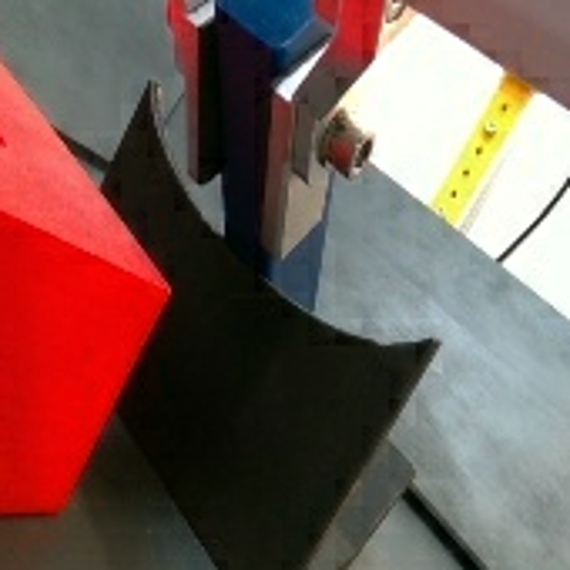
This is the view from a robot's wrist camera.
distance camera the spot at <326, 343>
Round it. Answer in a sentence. That's 15 centimeters.
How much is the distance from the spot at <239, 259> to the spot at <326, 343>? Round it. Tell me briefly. Approximately 3 centimeters.
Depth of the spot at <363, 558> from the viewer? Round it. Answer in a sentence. The camera is 23 centimeters from the spot at <363, 558>.
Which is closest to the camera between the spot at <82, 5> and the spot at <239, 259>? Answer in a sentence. The closer one is the spot at <239, 259>.
